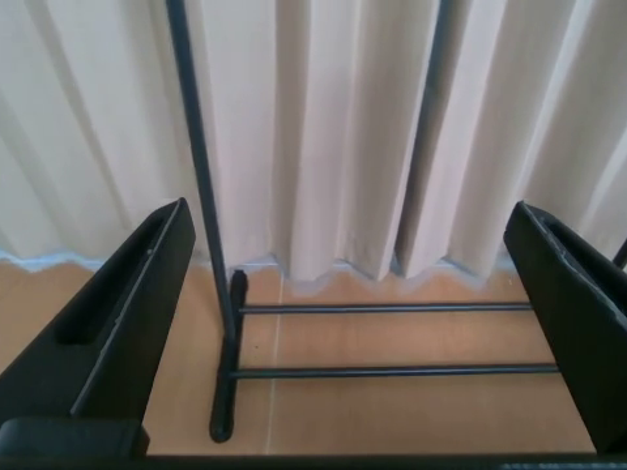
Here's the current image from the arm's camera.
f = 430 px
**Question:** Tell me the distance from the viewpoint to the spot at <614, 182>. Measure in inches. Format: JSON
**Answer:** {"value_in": 38.8}

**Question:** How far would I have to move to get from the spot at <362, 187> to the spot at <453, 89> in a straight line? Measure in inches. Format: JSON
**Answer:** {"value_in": 11.3}

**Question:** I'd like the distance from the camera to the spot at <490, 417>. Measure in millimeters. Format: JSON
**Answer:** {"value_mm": 821}

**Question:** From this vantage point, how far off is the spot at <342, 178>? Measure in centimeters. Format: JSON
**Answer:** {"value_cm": 94.8}

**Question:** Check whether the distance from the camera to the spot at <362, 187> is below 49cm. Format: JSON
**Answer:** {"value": false}

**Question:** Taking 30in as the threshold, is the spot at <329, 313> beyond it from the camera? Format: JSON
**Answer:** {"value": true}

